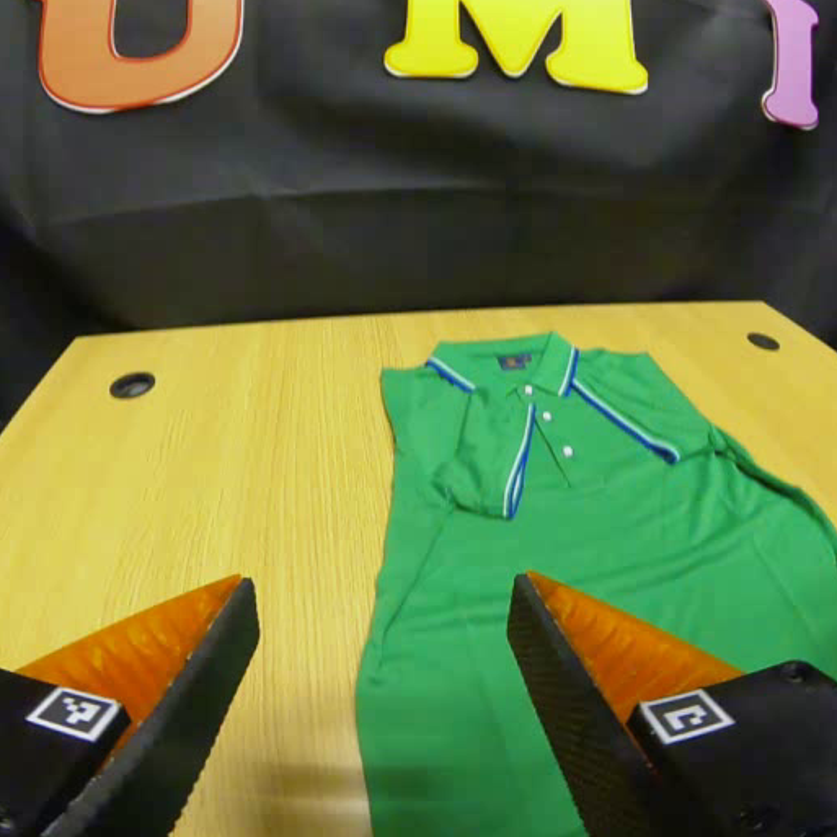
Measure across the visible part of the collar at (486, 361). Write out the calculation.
Real size ~ 15.4 cm
Edge pixels: (429, 360), (576, 364)
Size in the image = sqrt((576 - 429)**2 + (364 - 360)**2) = 147 px
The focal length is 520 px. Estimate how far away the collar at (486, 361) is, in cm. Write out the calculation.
Distance from the camera = focal length * real size / size in the image = 520 * 15.4 / 147 = 54.5 cm
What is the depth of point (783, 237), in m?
0.637
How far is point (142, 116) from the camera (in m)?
0.489
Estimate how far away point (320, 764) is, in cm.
18.8
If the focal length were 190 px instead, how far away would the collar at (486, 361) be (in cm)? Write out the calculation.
Distance from the camera = focal length * real size / size in the image = 190 * 15.4 / 147 = 19.9 cm
